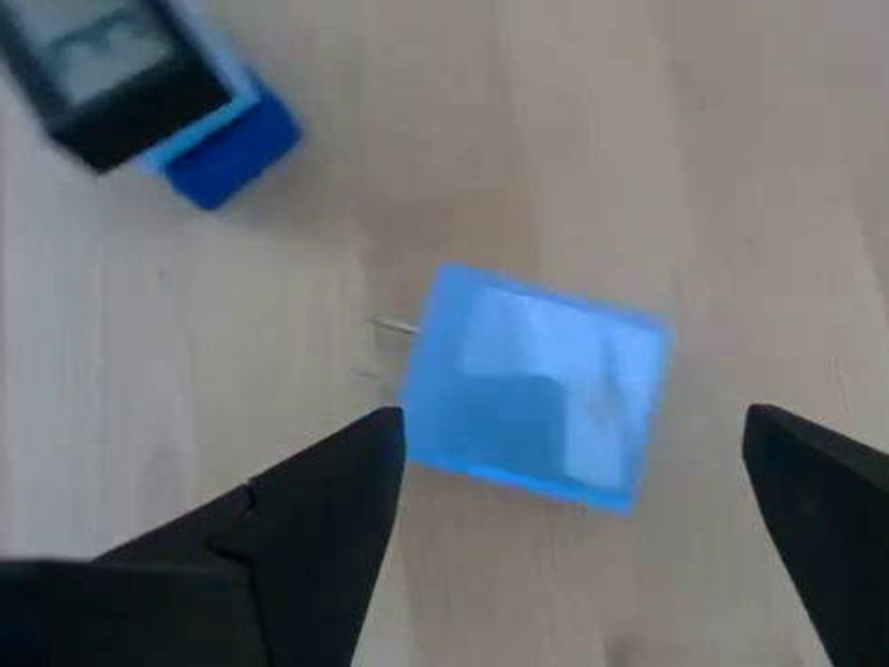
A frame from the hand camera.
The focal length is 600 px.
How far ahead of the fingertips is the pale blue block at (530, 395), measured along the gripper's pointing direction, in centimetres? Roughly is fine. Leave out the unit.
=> 2
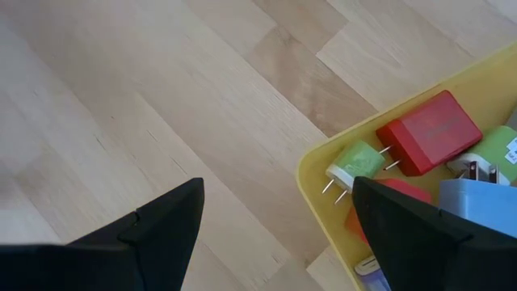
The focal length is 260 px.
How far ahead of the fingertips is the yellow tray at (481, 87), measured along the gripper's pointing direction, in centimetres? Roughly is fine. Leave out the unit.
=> 13
